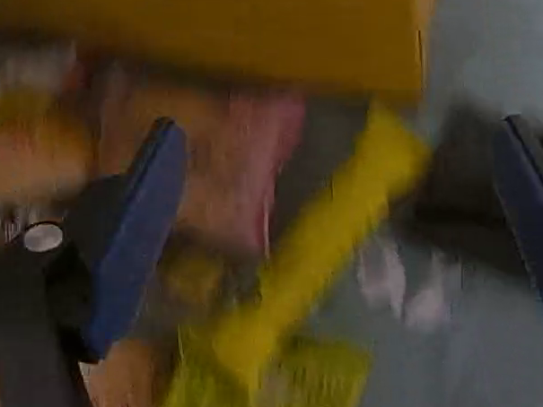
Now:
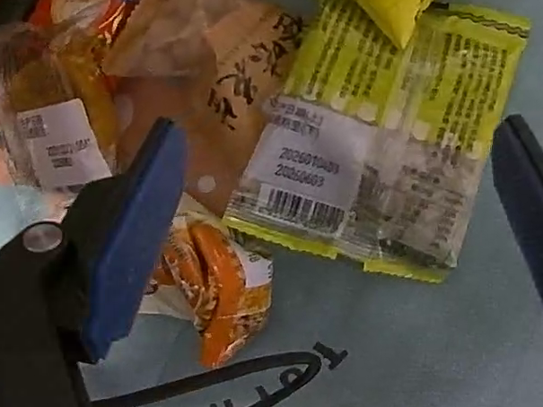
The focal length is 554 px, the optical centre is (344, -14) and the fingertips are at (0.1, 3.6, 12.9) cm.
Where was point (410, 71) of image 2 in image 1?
out of view
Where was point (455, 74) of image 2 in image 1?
[302, 405]
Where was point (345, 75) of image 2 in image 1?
out of view
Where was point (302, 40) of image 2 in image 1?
[171, 383]
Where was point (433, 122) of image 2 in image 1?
out of view
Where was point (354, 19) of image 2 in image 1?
[211, 369]
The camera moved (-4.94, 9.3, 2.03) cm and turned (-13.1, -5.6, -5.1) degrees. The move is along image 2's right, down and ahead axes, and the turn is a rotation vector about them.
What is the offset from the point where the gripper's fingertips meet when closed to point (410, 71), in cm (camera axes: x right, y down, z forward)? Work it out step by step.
Match in image 1: out of view, so can't triangulate
Depth ≈ 18.5 cm
Right of the camera = (x - centre x) · depth / focal length = (410 - 344) · 18.5 / 554 = 2.2 cm
Down from the camera = (y - centre y) · depth / focal length = (71 - (-14)) · 18.5 / 554 = 2.8 cm
From the fingertips = (right, down, depth) - fingertips = (2.2, 2.8, 18.5) - (0.1, 3.6, 12.9) = (2.1, -0.8, 5.6) cm
Would closing now pinch that exact spot? no
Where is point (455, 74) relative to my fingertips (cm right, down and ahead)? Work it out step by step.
Match in image 1: (302, 405)
Lens distortion: too large to triangulate
Depth ≈ 18.7 cm
Right of the camera = (x - centre x) · depth / focal length = (455 - 344) · 18.7 / 554 = 3.7 cm
Down from the camera = (y - centre y) · depth / focal length = (74 - (-14)) · 18.7 / 554 = 3.0 cm
From the fingertips = (right, down, depth) - fingertips = (3.7, 3.0, 18.7) - (0.1, 3.6, 12.9) = (3.6, -0.6, 5.8) cm
Would closing now pinch that exact spot? no
